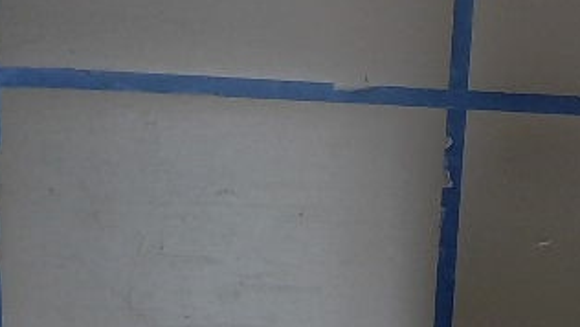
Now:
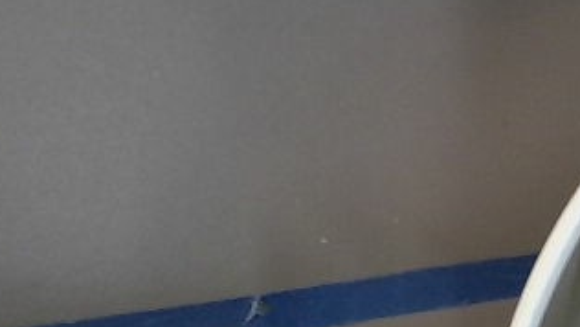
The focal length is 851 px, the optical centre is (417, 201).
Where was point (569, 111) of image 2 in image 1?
out of view
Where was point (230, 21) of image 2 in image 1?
out of view
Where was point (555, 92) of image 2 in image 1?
out of view
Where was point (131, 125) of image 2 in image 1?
out of view
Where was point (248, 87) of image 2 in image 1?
out of view
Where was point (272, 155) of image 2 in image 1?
out of view
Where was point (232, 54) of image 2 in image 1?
out of view
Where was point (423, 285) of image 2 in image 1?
out of view
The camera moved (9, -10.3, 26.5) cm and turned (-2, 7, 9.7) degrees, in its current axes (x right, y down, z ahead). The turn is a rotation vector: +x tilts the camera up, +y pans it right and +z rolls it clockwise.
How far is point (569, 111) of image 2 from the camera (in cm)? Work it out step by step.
In image 1: out of view, so can't triangulate
Estimated depth: about 18.8 cm
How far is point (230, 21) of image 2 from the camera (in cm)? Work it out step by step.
In image 1: out of view, so can't triangulate
Estimated depth: about 17.2 cm
